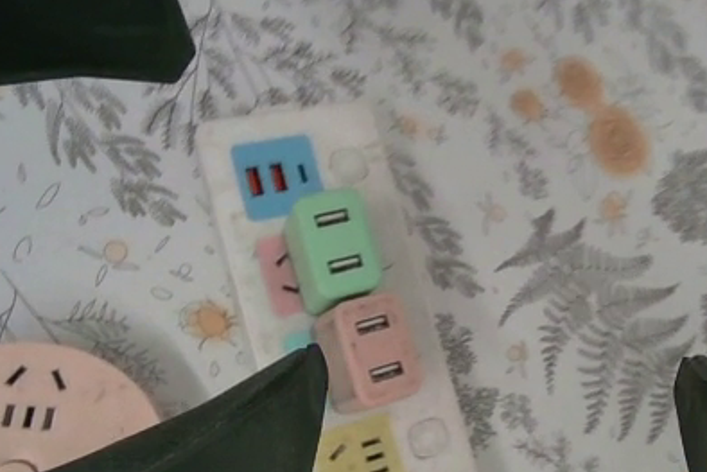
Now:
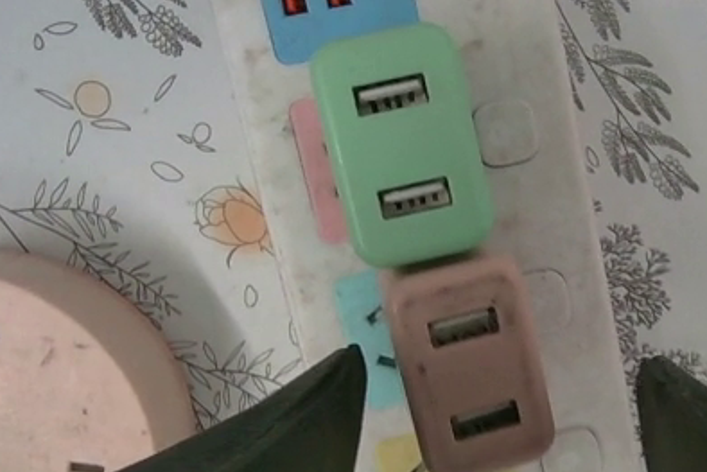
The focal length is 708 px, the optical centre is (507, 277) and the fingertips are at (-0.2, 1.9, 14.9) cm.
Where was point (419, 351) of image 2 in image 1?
[351, 336]
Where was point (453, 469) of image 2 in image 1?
[371, 397]
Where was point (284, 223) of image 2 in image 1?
[252, 306]
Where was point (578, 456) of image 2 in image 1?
[433, 435]
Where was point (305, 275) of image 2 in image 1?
[266, 336]
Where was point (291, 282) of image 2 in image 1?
[257, 340]
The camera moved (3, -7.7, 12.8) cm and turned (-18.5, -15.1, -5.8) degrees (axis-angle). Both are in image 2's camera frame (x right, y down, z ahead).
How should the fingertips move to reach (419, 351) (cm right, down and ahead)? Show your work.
In image 1: (351, 336)
Lens distortion: small
Corrected for the turn = (351, 336) rotated by (18.5, 15.1, 5.8) degrees = (546, 97)
Parallax in y = 97 - 351 = -254 px
Pixels from centre = 97 - 277 = -180 px
Depth = (focal length * move down - pixels from centre * move ahead) / parallax = (708 * (-7.7) - (-180) * 12.8) / (-254) = (-5451.6 - (-2304)) / (-254) = -3147.6 / (-254) = 12.4 cm
Right of the camera = (x - centre x) * depth / focal length = (419 - 507) * 12.4 / 708 = -1.5 cm
Down from the camera = (y - centre y) * depth / focal length = (351 - 277) * 12.4 / 708 = 1.3 cm
Offset = (right, down, depth) - fingertips = (-1.5, 1.3, 12.4) - (-0.2, 1.9, 14.9) = (-1.3, -0.6, -2.5) cm
Would closing now pinch that exact spot? no
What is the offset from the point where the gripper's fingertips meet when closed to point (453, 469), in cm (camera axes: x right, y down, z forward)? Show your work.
In image 1: (371, 397)
Lens distortion: small
Corrected for the turn = (371, 397) rotated by (18.5, 15.1, 5.8) degrees = (561, 161)
Parallax in y = 161 - 469 = -308 px
Pixels from centre = 161 - 277 = -116 px
Depth = (focal length * move down - pixels from centre * move ahead) / parallax = (708 * (-7.7) - (-116) * 12.8) / (-308) = (-5451.6 - (-1484.8)) / (-308) = -3966.8 / (-308) = 12.9 cm
Right of the camera = (x - centre x) * depth / focal length = (453 - 507) * 12.9 / 708 = -1.0 cm
Down from the camera = (y - centre y) * depth / focal length = (469 - 277) * 12.9 / 708 = 3.5 cm
Offset = (right, down, depth) - fingertips = (-1.0, 3.5, 12.9) - (-0.2, 1.9, 14.9) = (-0.8, 1.6, -2.0) cm
Would closing now pinch that exact spot? maybe
